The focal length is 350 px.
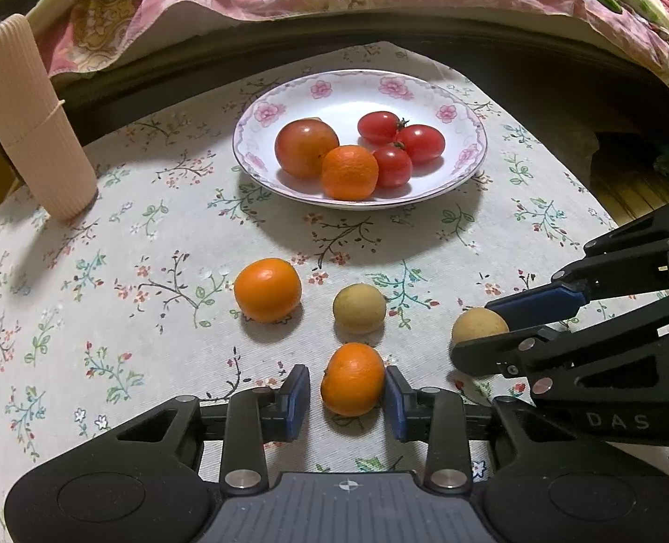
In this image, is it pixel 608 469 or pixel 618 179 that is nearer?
pixel 608 469

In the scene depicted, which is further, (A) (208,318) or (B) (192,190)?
(B) (192,190)

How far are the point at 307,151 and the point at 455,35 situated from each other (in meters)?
0.274

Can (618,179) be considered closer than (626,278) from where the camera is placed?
No

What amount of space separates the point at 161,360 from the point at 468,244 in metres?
0.192

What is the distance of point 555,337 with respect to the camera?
0.340 ft

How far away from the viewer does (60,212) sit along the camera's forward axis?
8.78 inches

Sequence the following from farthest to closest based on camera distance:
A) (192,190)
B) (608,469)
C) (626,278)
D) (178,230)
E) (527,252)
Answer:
(192,190)
(178,230)
(527,252)
(626,278)
(608,469)

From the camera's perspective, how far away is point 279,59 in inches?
11.31

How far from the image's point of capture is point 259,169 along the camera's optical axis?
21.8 cm

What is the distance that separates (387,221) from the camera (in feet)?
0.710

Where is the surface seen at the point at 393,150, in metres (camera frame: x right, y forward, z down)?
(0.036, 0.208, -0.076)

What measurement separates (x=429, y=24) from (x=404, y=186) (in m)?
0.241

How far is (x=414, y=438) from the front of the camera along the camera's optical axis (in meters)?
0.103

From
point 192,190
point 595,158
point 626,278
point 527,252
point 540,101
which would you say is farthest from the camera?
point 595,158

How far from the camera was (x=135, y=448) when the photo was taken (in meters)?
0.060

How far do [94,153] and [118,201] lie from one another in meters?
0.089

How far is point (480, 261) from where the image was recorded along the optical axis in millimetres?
198

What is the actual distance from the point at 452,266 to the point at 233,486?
0.569 ft

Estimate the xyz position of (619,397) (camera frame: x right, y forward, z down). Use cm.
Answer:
(7.1, 6.1, 3.0)

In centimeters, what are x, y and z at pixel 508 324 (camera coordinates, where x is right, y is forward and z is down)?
(8.8, 15.8, 2.6)

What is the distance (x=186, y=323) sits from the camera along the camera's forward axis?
0.596 feet

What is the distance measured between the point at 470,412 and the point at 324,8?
12.39 inches
